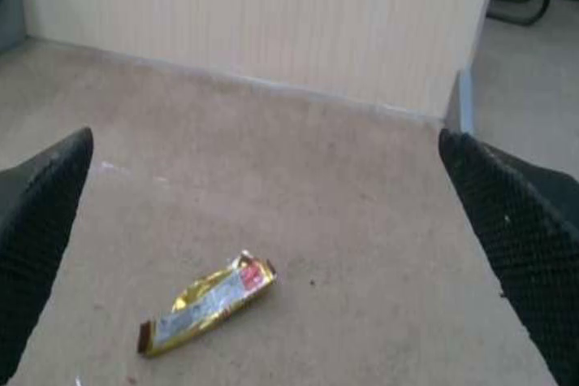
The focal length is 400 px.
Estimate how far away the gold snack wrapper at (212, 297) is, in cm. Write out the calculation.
Real size: about 19.3 cm
Edges: (137, 350), (266, 260)
Size in the image = sqrt((266 - 137)^2 + (350 - 260)^2) = 157 px
Depth = focal length * real size / size in the image = 400 * 19.3 / 157 = 49.2 cm
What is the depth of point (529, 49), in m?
1.549
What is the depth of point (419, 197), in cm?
76.1
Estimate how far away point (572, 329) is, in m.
0.076
